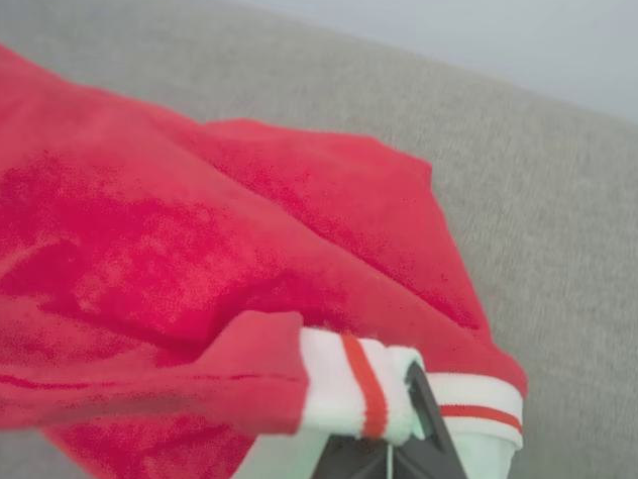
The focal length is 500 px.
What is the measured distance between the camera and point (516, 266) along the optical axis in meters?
0.227

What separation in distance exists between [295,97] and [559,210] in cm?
15.7

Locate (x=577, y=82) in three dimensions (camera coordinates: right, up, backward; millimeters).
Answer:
(228, 139, -427)

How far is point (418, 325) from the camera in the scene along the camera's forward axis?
15.2 centimetres

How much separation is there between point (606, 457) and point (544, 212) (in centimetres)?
12.0

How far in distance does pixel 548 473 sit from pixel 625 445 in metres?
0.037

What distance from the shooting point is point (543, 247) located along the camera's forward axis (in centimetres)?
23.4

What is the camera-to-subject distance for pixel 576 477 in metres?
0.177

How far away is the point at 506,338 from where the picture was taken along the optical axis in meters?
0.206

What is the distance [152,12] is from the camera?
0.336 metres

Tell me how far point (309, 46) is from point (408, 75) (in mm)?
63

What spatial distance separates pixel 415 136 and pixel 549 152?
0.253 feet

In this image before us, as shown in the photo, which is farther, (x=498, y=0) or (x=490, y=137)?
(x=498, y=0)

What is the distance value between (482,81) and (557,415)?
0.675 feet

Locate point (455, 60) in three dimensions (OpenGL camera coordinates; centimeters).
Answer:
(12.5, 16.3, -45.7)

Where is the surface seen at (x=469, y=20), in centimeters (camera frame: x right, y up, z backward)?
(12.8, 18.4, -42.4)

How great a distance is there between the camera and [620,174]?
26.5 centimetres

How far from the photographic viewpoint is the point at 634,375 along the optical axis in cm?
19.9

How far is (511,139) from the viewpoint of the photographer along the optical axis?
0.909 ft
